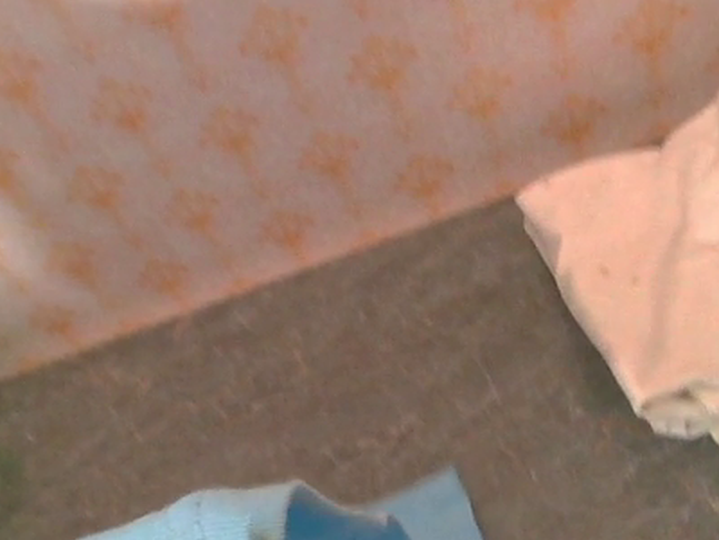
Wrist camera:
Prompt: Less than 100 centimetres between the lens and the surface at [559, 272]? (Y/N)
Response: Y

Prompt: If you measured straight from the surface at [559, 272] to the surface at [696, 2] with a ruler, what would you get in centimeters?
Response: That's roughly 26.0 centimetres.

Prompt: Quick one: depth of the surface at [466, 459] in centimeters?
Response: 50.9 centimetres or so.

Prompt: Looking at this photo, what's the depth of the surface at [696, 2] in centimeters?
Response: Looks like 60.8 centimetres.

